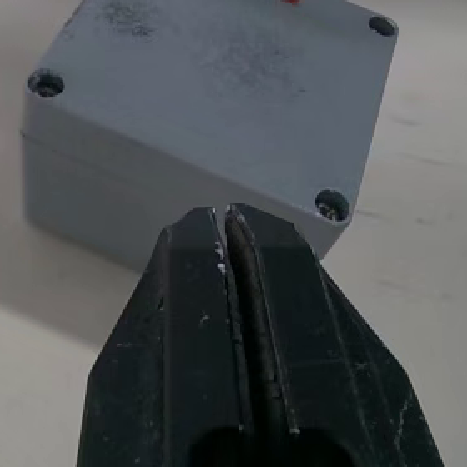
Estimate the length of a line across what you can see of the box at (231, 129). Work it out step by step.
True size ≈ 7.1 cm
Edge pixels: (46, 54), (361, 183)
Size in pixels = √((361 − 46)² + (183 − 54)²) = 340 px
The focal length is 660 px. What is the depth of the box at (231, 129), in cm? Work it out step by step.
Depth = focal length × true size / size in pixels = 660 × 7.1 / 340 = 13.8 cm
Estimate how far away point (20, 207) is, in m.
0.173
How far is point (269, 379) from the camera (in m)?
0.062
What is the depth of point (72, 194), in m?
0.153
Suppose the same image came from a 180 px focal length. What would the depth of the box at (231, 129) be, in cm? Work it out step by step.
Depth = focal length × true size / size in pixels = 180 × 7.1 / 340 = 3.8 cm
